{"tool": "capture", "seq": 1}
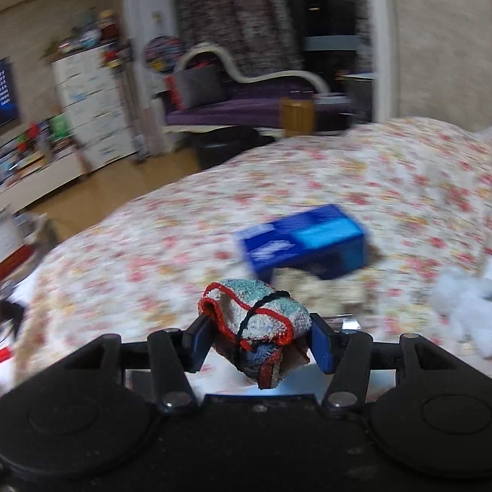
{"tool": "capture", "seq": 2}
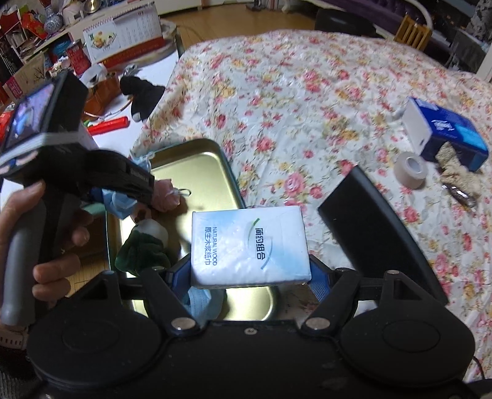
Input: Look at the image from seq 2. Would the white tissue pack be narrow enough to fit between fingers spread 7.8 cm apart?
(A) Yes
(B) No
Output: A
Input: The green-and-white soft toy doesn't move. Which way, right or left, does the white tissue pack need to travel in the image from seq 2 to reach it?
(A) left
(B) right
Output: A
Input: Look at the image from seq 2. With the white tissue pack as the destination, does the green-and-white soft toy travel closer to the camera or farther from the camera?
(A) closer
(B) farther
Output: A
